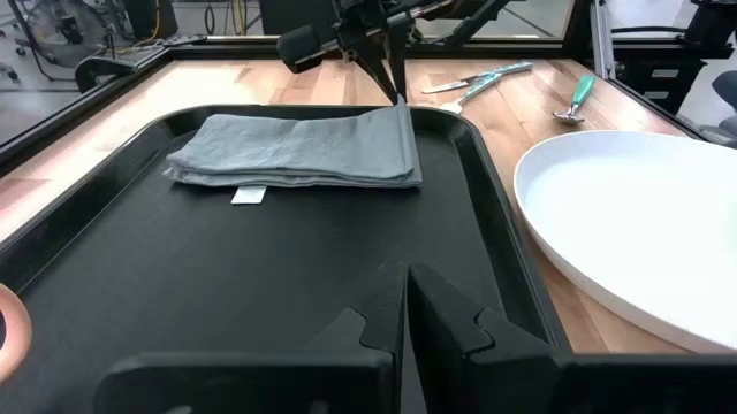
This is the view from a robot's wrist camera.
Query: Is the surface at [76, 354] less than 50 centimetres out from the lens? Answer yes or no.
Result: Yes.
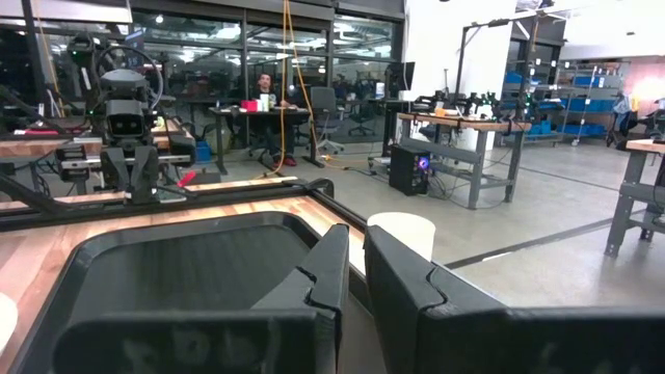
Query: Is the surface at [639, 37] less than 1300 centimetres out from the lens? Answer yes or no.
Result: Yes.
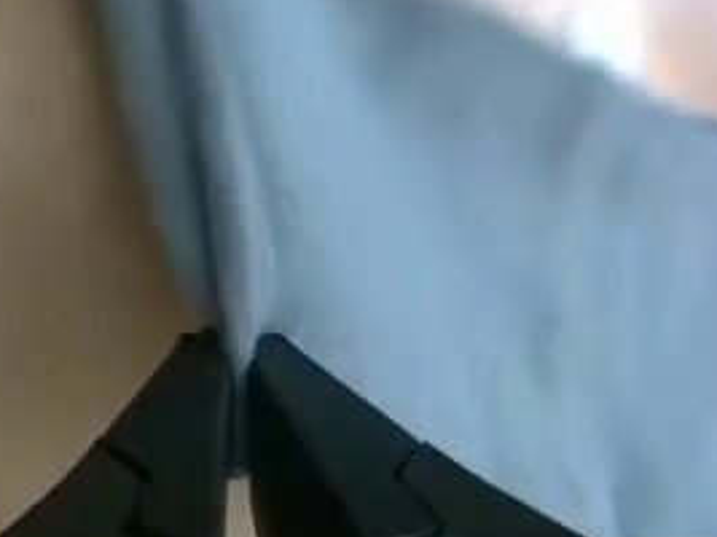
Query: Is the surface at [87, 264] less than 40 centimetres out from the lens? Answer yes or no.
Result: Yes.
